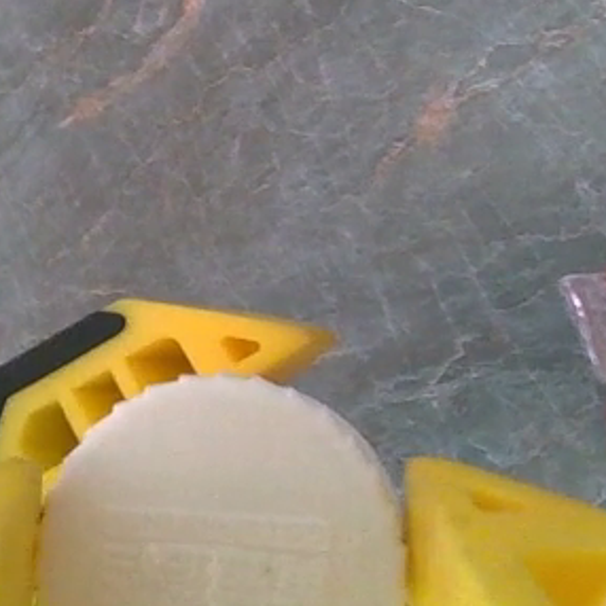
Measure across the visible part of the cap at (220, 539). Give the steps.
True span ≈ 3.9 cm
Opposite edges: (41, 539), (401, 539)
Span in pixels = 401 − 41 = 360 px
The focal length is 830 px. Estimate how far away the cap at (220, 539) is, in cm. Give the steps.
Depth = focal length × true span / span in pixels = 830 × 3.9 / 360 = 9.0 cm
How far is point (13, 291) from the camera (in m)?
0.423
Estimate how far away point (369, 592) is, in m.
0.085
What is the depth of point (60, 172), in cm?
39.0
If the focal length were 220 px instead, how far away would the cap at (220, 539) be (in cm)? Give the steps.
Depth = focal length × true span / span in pixels = 220 × 3.9 / 360 = 2.4 cm
